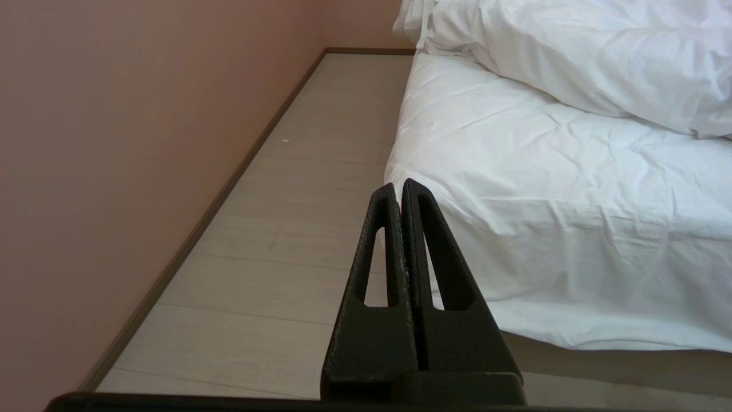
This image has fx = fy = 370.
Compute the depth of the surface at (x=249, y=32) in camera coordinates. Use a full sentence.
The distance from the camera to the surface at (x=249, y=32) comes out to 154.6 cm.
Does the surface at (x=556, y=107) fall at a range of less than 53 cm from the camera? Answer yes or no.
No
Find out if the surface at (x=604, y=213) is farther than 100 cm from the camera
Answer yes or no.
No
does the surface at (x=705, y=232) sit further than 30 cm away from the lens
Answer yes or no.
Yes
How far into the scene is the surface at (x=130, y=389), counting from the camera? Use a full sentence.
The camera sees the surface at (x=130, y=389) at a depth of 90.8 cm.
